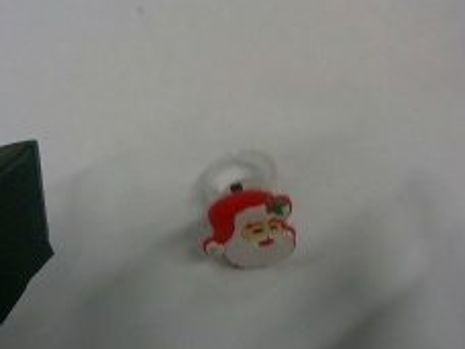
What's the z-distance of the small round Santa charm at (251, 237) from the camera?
roughly 10.8 centimetres

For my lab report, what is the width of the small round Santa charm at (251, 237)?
roughly 1.9 centimetres

